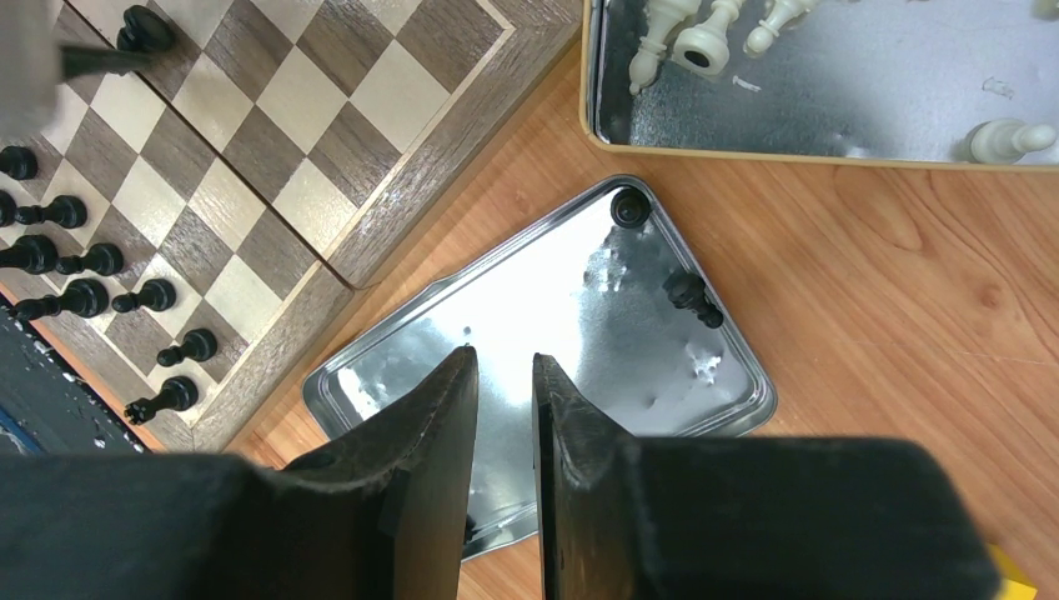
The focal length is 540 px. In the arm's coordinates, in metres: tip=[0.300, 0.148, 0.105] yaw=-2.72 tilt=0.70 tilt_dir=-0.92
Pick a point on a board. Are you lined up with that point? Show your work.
Board: pixel (196, 231)
Going straight down, the gripper lands at: (550, 298)
Gap right in the picture ≈ -0.158 m
Gap up in the picture ≈ 0.029 m
Picture right, in the arm's axes = (cos(yaw), sin(yaw)) = (cos(-2.72), sin(-2.72)) = (-0.912, -0.409)
Picture up, in the arm's axes = (-sin(yaw), cos(yaw)) = (0.409, -0.912)
Move = gap right · picture right + gap up · picture up = -0.158 · (-0.912, -0.409) + 0.029 · (0.409, -0.912) = (0.156, 0.038) m
Target = tip + move = (0.300, 0.148) + (0.156, 0.038) = (0.456, 0.186) m
Length of the move = √(0.156² + 0.038²) = 0.161 m
Lined up (within 0.02 m)? 0.161 ≥ 0.02, so no
